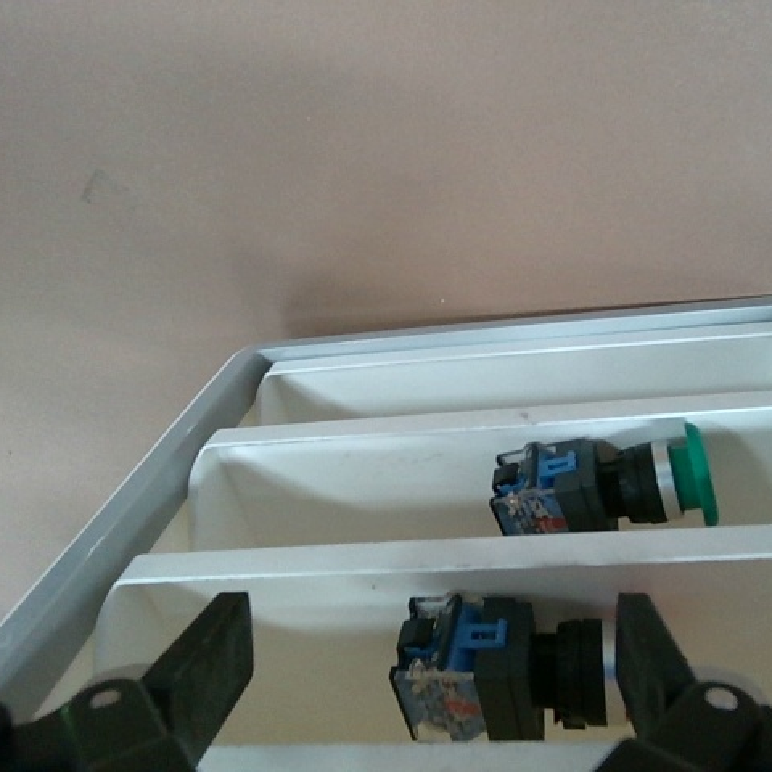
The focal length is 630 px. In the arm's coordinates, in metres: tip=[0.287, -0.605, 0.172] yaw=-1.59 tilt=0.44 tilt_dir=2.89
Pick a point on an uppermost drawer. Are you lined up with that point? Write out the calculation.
Uppermost drawer: pixel (542, 373)
Where the gripper would land: (445, 575)
Offset right in the image ≈ 0.027 m
Offset up in the image ≈ -0.003 m
Image right, in the arm's axes = (cos(yaw), sin(yaw)) = (cos(-1.59), sin(-1.59)) = (-0.019, -1.000)
Image up, in the arm's axes = (-sin(yaw), cos(yaw)) = (1.000, -0.019)
Move = offset right × image right + offset up × image up = 0.027 × (-0.019, -1.000) + (-0.003) × (1.000, -0.019) = (-0.004, -0.027) m
New position = tip + move = (0.287, -0.605) + (-0.004, -0.027) = (0.283, -0.632) m
Distance to move = √((-0.004)² + (-0.027)²) = 0.027 m
Lined up (within 0.02 m)? 0.027 ≥ 0.02, so no
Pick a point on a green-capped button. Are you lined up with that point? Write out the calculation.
Green-capped button: pixel (661, 481)
Where the gripper would land: (445, 575)
Offset right in the image ≈ 0.067 m
Offset up in the image ≈ 0.003 m
Image right, in the arm's axes = (cos(yaw), sin(yaw)) = (cos(-1.59), sin(-1.59)) = (-0.019, -1.000)
Image up, in the arm's axes = (-sin(yaw), cos(yaw)) = (1.000, -0.019)
Move = offset right × image right + offset up × image up = 0.067 × (-0.019, -1.000) + 0.003 × (1.000, -0.019) = (0.002, -0.067) m
New position = tip + move = (0.287, -0.605) + (0.002, -0.067) = (0.289, -0.672) m
Distance to move = √(0.002² + (-0.067)²) = 0.067 m
Lined up (within 0.02 m)? 0.067 ≥ 0.02, so no
